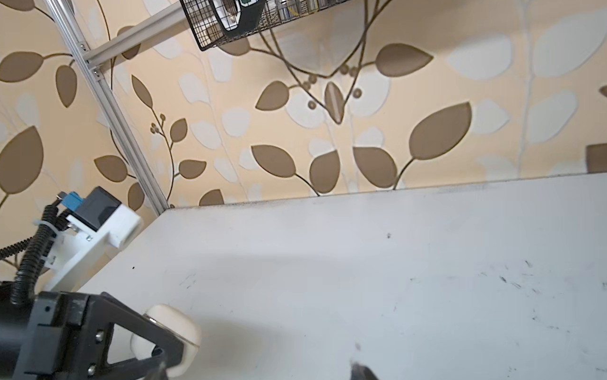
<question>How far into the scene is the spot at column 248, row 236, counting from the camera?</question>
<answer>About 64.5 cm</answer>
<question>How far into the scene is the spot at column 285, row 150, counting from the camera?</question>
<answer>About 71.5 cm</answer>
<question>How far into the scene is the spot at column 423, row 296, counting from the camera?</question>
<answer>About 41.2 cm</answer>
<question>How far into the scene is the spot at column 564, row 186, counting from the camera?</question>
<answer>About 52.5 cm</answer>
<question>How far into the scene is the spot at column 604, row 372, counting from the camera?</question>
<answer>About 30.0 cm</answer>
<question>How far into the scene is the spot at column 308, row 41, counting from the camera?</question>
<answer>About 59.5 cm</answer>
